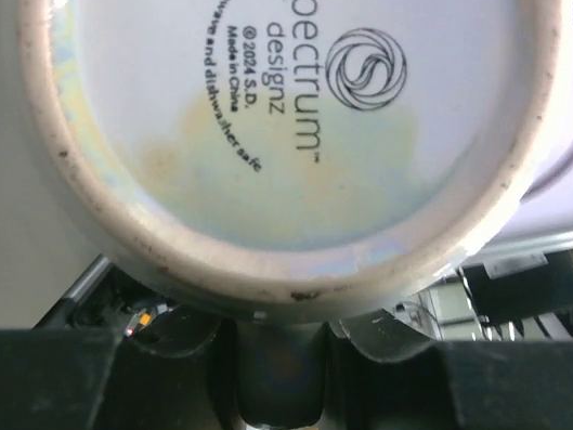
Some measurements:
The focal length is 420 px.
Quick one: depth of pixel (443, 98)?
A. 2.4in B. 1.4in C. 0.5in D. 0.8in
A. 2.4in
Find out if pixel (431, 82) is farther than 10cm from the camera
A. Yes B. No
B. No
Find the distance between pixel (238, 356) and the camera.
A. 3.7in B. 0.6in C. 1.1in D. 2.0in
A. 3.7in
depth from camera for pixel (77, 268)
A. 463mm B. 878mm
A. 463mm
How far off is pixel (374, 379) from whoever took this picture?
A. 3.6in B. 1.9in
B. 1.9in
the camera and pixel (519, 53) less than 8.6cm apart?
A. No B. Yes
B. Yes
